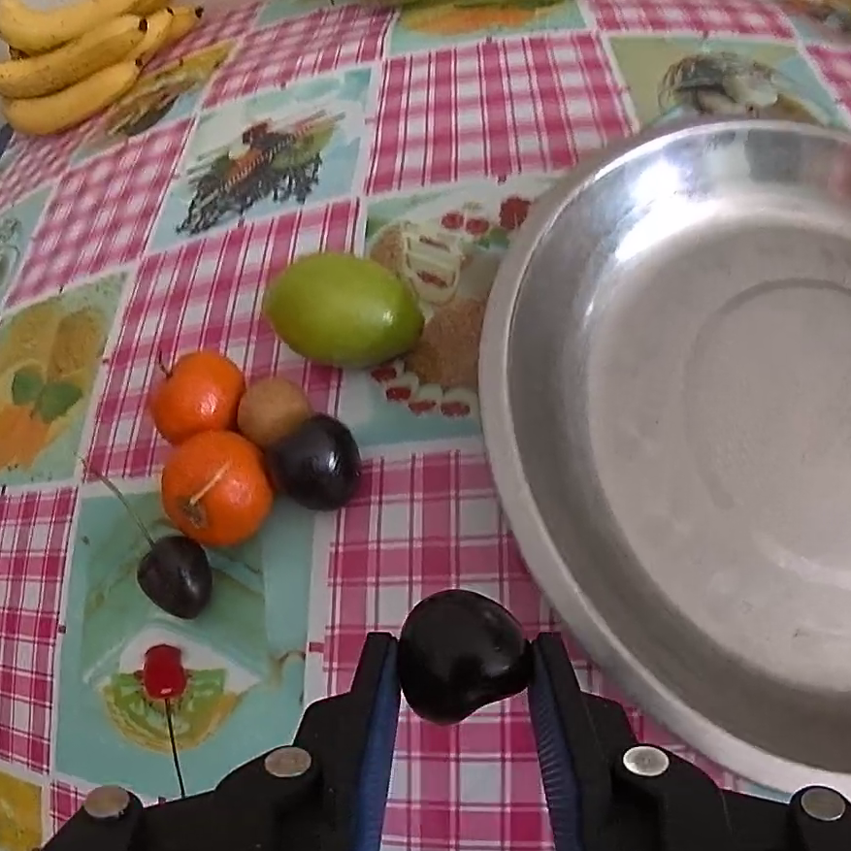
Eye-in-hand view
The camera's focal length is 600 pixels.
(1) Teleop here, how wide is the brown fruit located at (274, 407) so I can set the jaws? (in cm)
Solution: 2.5 cm.
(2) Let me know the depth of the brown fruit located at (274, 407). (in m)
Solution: 0.189 m.
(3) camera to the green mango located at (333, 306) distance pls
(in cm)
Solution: 18.4 cm.
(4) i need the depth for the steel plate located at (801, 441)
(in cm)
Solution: 17.2 cm.
